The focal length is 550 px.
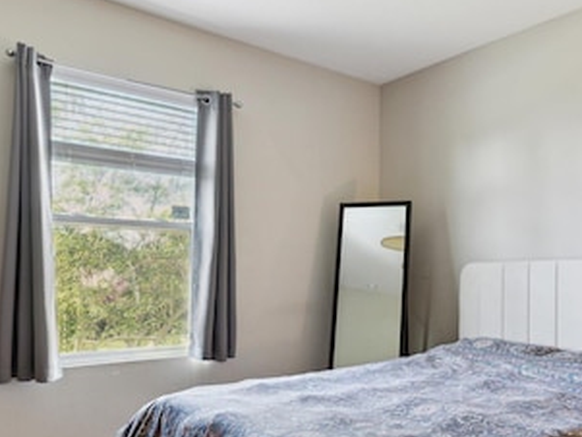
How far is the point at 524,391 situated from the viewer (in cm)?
216

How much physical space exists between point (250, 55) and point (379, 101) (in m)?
1.21

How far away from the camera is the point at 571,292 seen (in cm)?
285

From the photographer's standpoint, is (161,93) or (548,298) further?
(161,93)

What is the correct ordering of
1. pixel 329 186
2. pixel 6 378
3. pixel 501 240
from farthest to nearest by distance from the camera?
pixel 329 186
pixel 501 240
pixel 6 378

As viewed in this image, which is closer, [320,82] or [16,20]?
[16,20]

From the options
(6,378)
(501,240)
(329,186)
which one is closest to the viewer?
(6,378)

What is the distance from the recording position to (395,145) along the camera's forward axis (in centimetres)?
449

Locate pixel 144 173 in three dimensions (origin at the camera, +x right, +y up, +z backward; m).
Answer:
(-0.88, 0.26, -3.66)

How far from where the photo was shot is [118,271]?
3.54 meters

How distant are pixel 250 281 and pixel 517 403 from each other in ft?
7.42

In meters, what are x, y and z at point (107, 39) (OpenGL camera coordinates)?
(-1.03, 1.02, -3.57)

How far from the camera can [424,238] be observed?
4.12m

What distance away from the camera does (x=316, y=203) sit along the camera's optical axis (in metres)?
4.26

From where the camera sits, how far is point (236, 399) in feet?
7.11

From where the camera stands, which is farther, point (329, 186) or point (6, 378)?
point (329, 186)

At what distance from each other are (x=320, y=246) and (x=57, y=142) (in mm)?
1842

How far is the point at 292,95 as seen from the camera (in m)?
4.24

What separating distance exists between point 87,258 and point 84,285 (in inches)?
6.3

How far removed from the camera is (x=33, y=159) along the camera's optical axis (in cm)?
313

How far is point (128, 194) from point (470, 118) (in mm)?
2326

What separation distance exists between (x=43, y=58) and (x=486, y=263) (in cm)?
279

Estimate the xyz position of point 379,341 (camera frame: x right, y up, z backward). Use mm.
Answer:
(649, -886, -3817)
